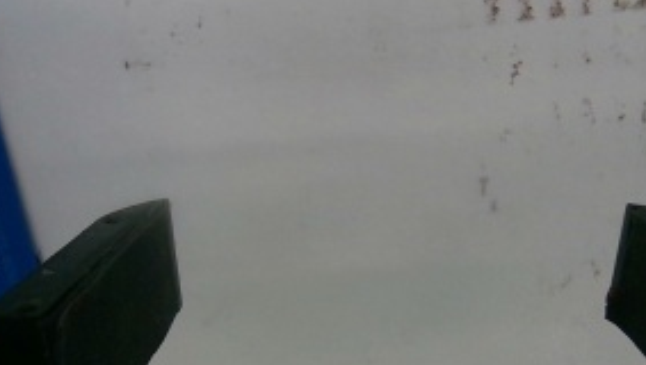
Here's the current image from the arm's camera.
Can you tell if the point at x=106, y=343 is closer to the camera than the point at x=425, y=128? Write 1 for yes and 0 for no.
1
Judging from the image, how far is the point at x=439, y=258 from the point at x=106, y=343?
15.1 centimetres
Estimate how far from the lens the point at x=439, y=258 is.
20.1 centimetres
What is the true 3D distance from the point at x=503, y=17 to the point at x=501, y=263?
9.7 centimetres
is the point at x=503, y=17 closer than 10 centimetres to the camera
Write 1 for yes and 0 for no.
0
